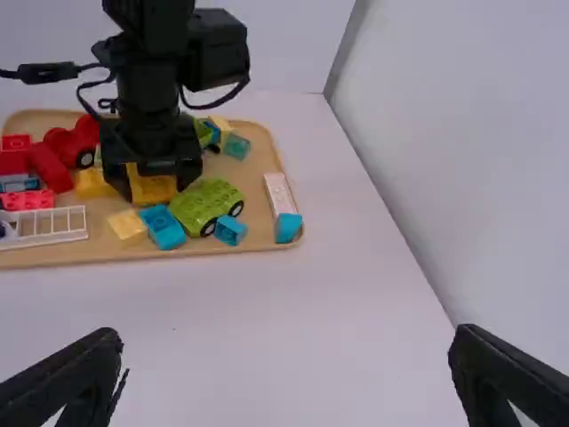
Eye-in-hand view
On a centred gripper, which side is a bumper pad against the blue block at pixel (166,231) least needed, right or left?
Answer:
right
Were the photo reflected across its horizontal midline, where would the blue block at pixel (166,231) end up, right or left?
Answer:
left
